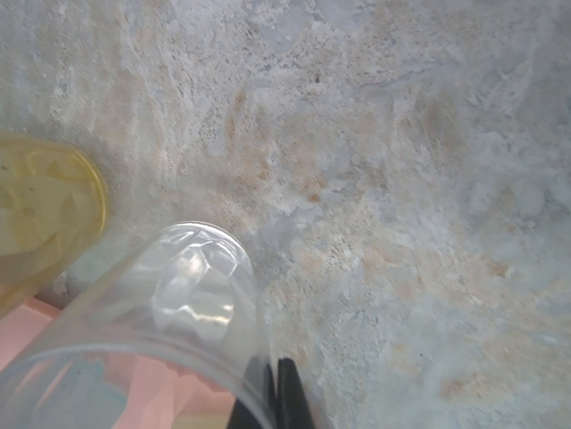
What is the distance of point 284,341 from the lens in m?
0.16

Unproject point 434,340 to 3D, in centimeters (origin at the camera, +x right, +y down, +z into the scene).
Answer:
(7.4, 5.9, 16.1)

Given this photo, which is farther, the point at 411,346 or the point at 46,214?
the point at 411,346

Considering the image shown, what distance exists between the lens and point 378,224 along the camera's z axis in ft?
0.49

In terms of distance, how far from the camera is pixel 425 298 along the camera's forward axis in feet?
0.51

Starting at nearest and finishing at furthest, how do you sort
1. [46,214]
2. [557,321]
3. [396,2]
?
1. [46,214]
2. [396,2]
3. [557,321]

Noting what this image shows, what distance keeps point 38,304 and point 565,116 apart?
264 millimetres

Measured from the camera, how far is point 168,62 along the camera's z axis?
138 mm

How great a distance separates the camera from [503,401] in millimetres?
167

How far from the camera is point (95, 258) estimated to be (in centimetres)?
15.9

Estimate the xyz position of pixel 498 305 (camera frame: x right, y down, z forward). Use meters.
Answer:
(0.103, 0.041, 0.156)

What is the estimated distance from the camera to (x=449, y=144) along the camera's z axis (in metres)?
0.14

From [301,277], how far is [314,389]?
60mm

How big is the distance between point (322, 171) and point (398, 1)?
7.5 cm

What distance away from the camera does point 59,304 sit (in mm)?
164

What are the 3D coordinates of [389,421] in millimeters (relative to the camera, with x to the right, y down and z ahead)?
(55, 103, 172)

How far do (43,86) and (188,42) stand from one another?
2.96 inches

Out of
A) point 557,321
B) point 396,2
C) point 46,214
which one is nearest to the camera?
point 46,214

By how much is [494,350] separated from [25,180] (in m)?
0.21

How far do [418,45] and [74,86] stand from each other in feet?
0.52

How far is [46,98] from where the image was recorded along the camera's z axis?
14.3 centimetres

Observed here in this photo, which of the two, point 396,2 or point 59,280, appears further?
point 59,280
